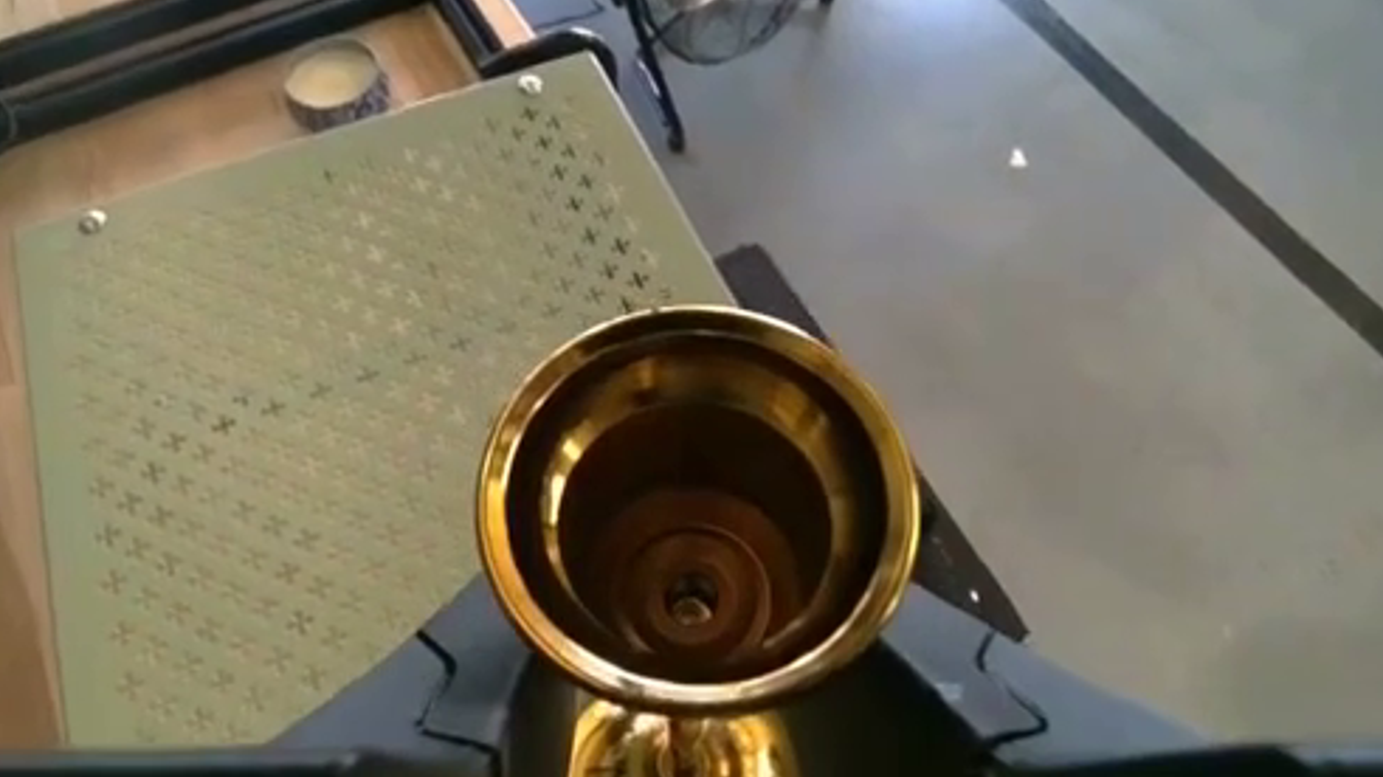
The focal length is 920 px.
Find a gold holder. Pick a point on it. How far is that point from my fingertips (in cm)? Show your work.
Where the fingertips would meet: pixel (689, 551), depth ≈ 10.9 cm
Gold holder: pixel (699, 494), depth ≈ 9.5 cm
Ahead = object depth - fingertip depth = 9.5 - 10.9 = -1.4 cm
Right of the fingertips ≈ 0.0 cm
Down from the fingertips ≈ -0.8 cm
Distance = √(ahead² + right² + down²) = √((-1.4)² + 0.0² + (-0.8)²) = 1.6 cm
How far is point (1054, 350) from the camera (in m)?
1.444
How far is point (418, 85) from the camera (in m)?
0.575
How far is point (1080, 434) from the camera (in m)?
1.371
